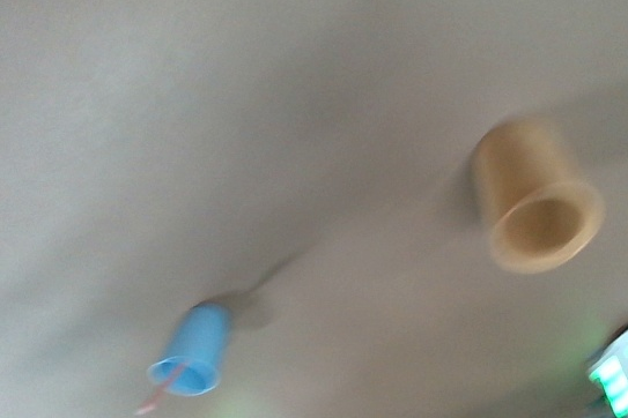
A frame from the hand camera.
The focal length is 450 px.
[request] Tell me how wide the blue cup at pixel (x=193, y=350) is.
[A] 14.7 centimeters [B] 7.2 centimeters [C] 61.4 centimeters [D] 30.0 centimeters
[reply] [B] 7.2 centimeters
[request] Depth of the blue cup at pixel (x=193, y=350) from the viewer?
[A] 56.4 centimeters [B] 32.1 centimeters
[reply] [A] 56.4 centimeters
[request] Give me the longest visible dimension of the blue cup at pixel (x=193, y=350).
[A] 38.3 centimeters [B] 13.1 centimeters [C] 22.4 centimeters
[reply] [B] 13.1 centimeters
